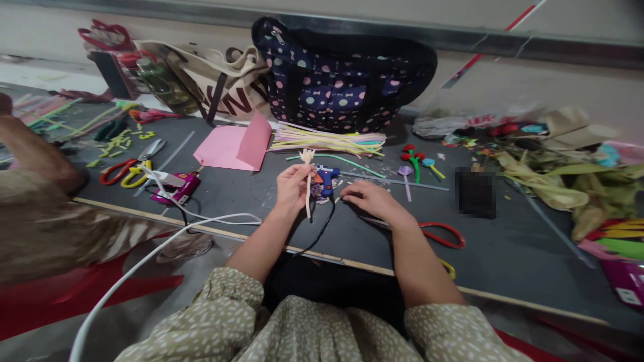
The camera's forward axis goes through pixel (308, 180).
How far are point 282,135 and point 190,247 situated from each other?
913 mm

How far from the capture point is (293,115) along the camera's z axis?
1.546 feet

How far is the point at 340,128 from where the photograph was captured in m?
0.487

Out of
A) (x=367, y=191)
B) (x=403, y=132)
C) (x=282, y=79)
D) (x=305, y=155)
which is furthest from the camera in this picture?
(x=403, y=132)

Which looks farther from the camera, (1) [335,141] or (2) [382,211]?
(1) [335,141]

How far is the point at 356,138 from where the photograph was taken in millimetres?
449

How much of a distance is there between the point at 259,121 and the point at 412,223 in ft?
1.552

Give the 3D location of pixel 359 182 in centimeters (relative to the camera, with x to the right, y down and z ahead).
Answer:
(11.3, 0.5, 35.4)

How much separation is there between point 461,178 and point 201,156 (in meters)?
0.708

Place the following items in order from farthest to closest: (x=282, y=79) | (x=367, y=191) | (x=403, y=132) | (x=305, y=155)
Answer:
1. (x=403, y=132)
2. (x=282, y=79)
3. (x=367, y=191)
4. (x=305, y=155)

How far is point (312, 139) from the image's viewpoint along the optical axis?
44.6 centimetres

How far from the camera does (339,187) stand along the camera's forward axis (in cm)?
41.1

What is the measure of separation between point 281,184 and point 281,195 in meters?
0.028

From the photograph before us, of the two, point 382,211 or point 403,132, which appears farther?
point 403,132

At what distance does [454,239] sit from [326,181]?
32.9 cm

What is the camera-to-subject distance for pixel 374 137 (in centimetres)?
44.7

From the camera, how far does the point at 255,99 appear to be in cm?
47.7

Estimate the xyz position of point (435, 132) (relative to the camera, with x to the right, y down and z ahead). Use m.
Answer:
(0.383, -0.195, 0.480)

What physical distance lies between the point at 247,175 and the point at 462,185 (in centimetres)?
56.6

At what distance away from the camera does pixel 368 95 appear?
0.367 metres

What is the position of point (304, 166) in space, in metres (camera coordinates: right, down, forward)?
(-0.009, -0.036, 0.292)

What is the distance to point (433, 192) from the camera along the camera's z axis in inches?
16.64

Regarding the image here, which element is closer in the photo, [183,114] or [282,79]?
[282,79]
